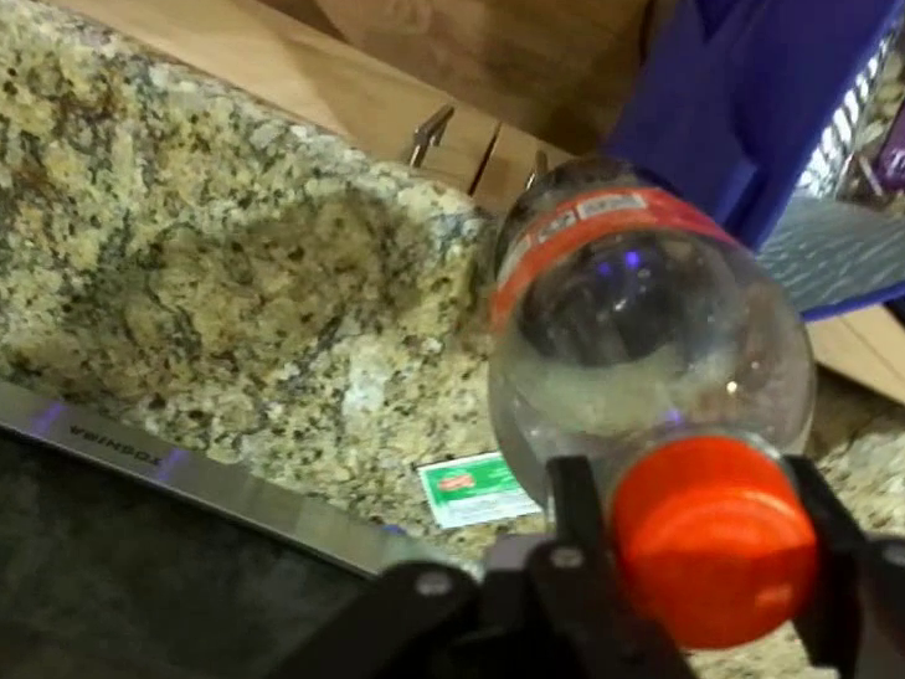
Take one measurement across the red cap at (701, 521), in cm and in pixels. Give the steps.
Physical size: about 3.3 cm
Edges: (663, 446), (759, 637)
Apparent size = sqrt((759 - 663)^2 + (637 - 446)^2) = 214 px
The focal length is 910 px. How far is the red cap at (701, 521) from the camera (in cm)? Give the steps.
Distance = focal length * physical size / apparent size = 910 * 3.3 / 214 = 14.0 cm
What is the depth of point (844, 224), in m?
0.433
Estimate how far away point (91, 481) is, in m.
0.461
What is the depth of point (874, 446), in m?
0.532
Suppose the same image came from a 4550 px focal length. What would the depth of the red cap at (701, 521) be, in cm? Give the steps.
Distance = focal length * physical size / apparent size = 4550 * 3.3 / 214 = 70.2 cm
